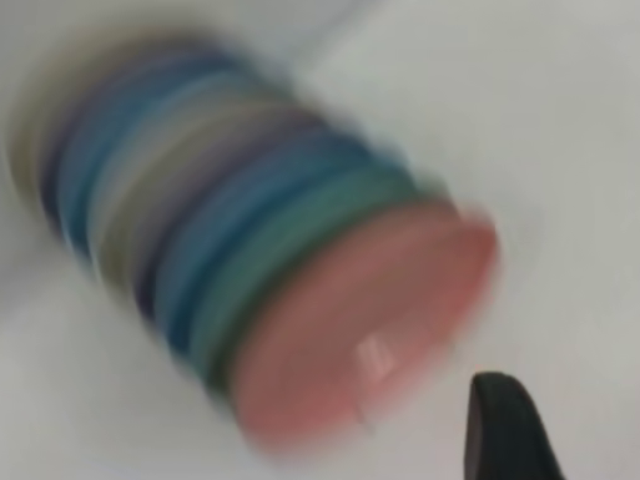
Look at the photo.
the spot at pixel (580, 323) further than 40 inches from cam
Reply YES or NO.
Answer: NO.
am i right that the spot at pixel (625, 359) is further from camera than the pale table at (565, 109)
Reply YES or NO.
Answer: NO.
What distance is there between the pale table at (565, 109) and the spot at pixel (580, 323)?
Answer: Approx. 182 millimetres.
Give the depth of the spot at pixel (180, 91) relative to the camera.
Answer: Approx. 462 millimetres.
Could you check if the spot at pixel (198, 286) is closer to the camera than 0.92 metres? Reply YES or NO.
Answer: YES.
